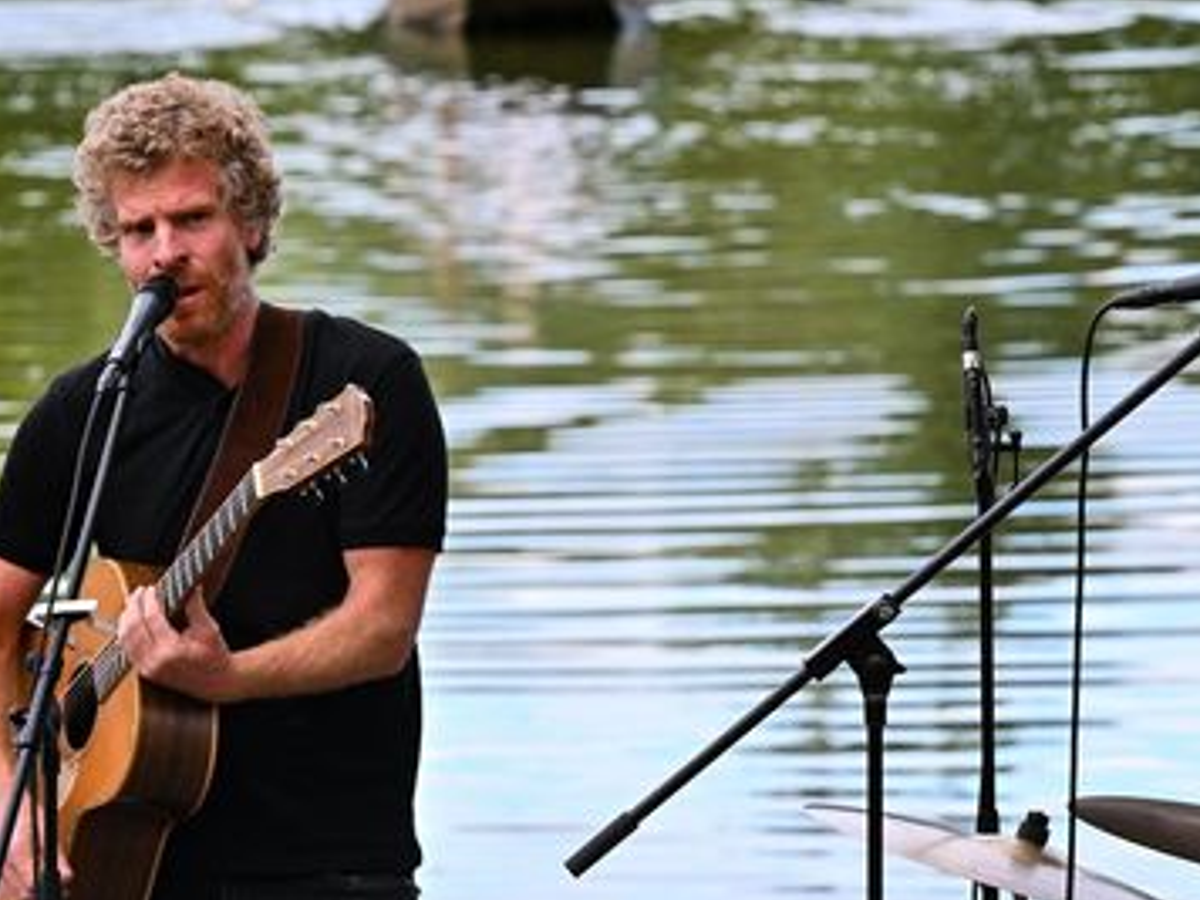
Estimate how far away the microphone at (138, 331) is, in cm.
845.1
